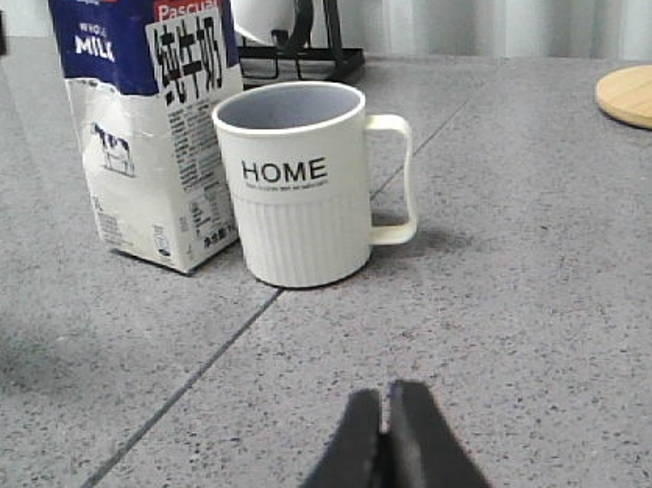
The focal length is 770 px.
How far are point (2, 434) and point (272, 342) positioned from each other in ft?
0.420

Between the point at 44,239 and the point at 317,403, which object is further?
the point at 44,239

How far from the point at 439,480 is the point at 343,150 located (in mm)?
324

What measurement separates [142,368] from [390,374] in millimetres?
125

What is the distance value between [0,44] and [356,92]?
0.571 ft

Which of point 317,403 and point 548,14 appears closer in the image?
point 317,403

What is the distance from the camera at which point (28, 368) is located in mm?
407

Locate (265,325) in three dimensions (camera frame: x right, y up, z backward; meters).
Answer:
(-0.032, -0.043, -0.413)

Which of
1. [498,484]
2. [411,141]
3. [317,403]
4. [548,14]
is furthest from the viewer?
[548,14]

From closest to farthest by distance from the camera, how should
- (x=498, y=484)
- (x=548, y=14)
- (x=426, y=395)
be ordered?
(x=426, y=395) → (x=498, y=484) → (x=548, y=14)

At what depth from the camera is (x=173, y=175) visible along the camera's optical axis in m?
0.431

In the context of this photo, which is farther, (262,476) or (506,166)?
(506,166)

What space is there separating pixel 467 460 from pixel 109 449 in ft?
0.934

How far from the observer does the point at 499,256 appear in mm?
443

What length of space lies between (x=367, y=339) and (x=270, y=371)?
51 millimetres

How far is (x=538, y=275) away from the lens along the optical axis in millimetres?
422

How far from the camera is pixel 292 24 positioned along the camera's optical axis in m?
0.692

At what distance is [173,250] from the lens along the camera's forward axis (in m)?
0.455

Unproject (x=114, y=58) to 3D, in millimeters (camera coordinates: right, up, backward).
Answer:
(-107, 95, -404)

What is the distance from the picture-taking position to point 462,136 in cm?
60.7

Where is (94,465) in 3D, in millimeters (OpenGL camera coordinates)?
(-98, -94, -339)

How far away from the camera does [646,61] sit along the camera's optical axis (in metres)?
0.723

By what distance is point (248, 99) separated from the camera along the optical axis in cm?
43.8
